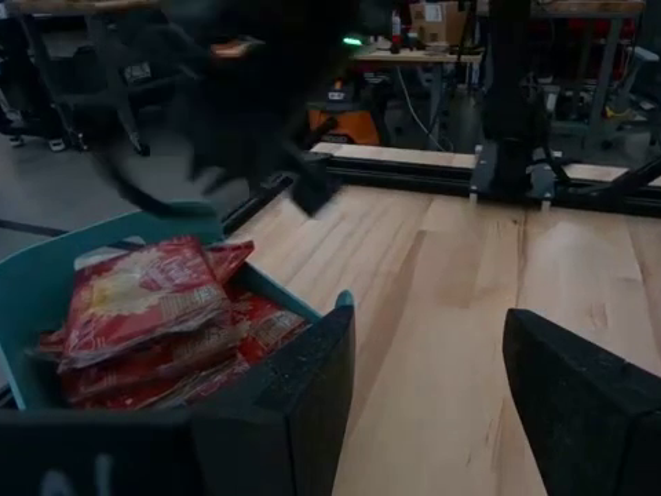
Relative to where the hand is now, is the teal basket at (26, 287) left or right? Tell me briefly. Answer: For the teal basket, it's left.
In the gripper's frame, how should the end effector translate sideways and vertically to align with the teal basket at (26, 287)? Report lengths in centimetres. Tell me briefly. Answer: It's 29.6 centimetres to the left and 8.6 centimetres down.
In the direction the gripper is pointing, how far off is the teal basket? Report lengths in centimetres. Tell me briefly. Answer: Still 21.3 centimetres.
